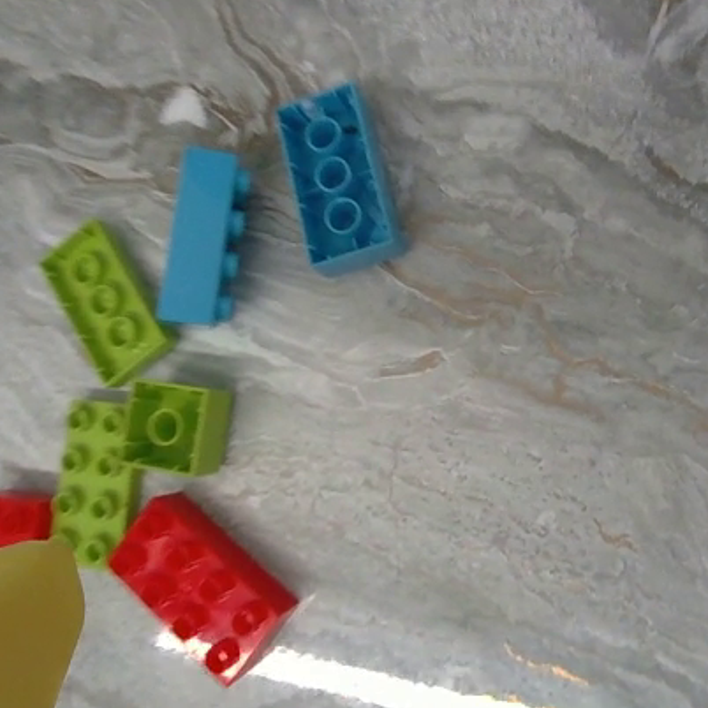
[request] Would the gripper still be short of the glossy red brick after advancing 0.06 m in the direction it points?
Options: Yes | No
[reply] Yes
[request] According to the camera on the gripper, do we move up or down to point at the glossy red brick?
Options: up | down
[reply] down
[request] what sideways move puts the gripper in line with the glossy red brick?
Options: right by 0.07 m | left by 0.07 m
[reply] left by 0.07 m
